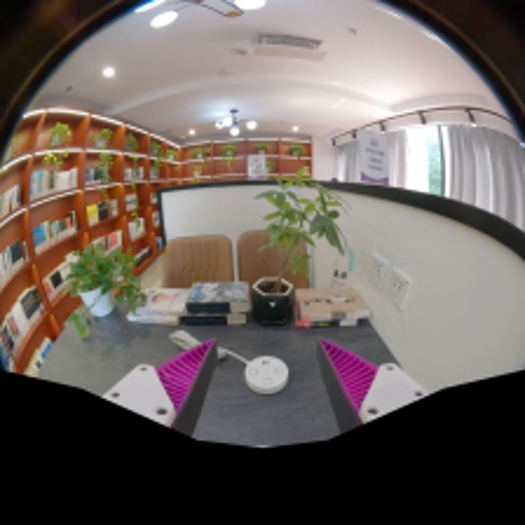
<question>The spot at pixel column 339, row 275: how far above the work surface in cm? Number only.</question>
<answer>14.7</answer>
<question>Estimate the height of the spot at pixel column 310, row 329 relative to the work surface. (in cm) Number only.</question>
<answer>0.0</answer>
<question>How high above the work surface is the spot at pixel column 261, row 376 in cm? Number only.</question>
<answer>3.1</answer>
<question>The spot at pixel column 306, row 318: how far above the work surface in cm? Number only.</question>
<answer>3.7</answer>
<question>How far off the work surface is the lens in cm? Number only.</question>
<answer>43.4</answer>
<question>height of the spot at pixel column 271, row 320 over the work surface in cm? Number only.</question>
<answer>2.4</answer>
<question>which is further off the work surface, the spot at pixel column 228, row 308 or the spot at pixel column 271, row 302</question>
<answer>spot at pixel column 271, row 302</answer>
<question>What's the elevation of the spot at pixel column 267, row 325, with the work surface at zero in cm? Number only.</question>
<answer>0.0</answer>
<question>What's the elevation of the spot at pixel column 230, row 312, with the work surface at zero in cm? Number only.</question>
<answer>4.5</answer>
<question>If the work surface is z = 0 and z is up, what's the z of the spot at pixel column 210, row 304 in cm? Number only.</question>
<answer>7.7</answer>
